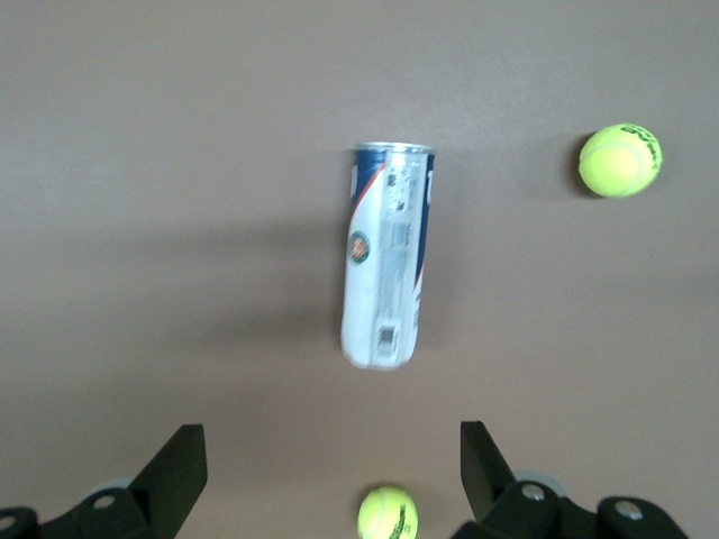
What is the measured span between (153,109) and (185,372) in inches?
11.30

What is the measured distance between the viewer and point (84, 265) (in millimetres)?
473

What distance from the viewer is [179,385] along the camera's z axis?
0.50 m

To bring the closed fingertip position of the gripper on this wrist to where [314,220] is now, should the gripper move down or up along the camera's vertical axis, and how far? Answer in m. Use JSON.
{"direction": "up", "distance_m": 0.113}

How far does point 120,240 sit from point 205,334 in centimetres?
13.5

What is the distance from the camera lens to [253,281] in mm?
473

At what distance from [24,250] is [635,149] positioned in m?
0.62

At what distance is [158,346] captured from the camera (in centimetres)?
49.2

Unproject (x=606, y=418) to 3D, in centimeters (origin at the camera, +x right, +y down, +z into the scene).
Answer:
(28.2, 17.0, 49.8)

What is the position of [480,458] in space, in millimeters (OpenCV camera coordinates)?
(33, 53, 123)

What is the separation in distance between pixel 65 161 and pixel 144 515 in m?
0.46

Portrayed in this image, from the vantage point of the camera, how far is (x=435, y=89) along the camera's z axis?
0.43 metres

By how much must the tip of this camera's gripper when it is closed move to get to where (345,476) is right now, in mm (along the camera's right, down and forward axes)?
(-9, 189, 360)

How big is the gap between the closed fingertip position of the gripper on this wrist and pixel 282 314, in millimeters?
327

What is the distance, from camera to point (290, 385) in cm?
49.9

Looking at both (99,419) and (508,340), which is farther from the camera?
(99,419)

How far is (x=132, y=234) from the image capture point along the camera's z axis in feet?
1.52

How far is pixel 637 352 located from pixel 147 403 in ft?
1.85

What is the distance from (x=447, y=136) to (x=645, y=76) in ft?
0.65

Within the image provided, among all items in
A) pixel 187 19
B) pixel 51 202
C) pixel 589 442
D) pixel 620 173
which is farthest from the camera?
pixel 589 442

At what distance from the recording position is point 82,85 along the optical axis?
0.43 meters

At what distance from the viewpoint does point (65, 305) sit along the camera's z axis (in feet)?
1.59

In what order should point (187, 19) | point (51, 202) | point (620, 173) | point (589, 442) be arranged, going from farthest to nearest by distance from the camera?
point (589, 442) > point (51, 202) > point (187, 19) > point (620, 173)

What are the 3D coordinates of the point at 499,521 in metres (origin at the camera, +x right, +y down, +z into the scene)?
(0.029, 0.054, 0.092)

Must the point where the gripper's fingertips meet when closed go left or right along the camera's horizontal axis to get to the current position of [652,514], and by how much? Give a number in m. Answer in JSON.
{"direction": "right", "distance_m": 0.073}

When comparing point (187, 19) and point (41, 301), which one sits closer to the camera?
point (187, 19)

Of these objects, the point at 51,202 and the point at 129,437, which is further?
the point at 129,437
